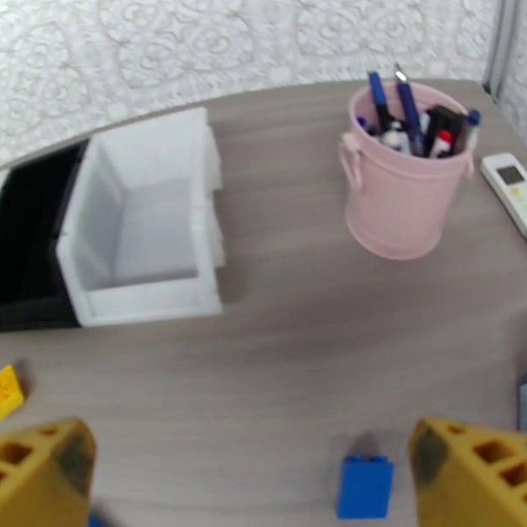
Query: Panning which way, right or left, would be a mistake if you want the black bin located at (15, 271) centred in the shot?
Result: Right.
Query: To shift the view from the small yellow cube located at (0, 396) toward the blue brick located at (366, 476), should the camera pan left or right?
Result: Right.
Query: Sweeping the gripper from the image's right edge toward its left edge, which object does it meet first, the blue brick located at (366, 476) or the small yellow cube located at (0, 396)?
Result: The blue brick.
